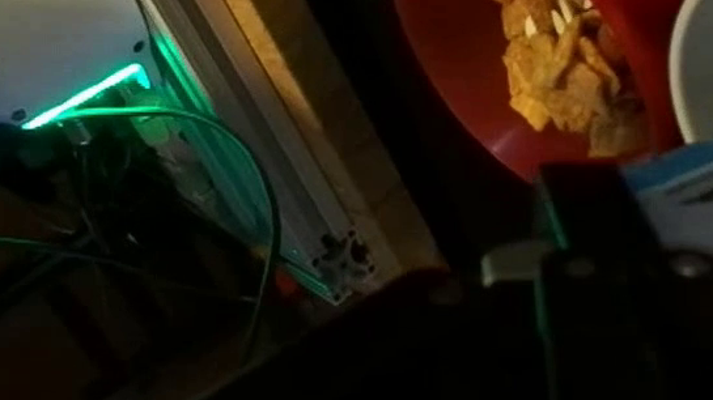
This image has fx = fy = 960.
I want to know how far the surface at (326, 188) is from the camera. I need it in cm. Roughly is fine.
Roughly 59 centimeters from the viewpoint.
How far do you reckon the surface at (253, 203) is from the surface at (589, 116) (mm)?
Looks like 361 millimeters.
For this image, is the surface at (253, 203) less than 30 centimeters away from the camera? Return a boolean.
false
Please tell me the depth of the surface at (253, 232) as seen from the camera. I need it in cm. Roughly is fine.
It's 67 centimeters away.
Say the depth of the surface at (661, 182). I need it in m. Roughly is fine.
Close to 0.16 meters.
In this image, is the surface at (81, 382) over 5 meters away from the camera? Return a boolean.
false
